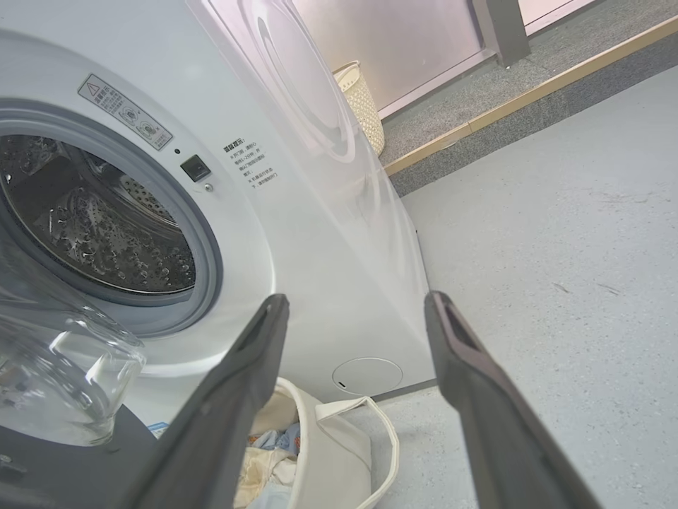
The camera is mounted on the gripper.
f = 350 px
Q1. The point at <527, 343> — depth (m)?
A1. About 0.526 metres

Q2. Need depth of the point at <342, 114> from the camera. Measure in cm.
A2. About 57.6 centimetres

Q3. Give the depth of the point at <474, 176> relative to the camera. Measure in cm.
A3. About 89.7 centimetres

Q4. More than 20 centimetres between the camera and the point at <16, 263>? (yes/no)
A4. Yes

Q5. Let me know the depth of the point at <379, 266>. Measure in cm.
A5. About 43.8 centimetres

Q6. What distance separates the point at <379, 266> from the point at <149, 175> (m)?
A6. About 0.274 metres

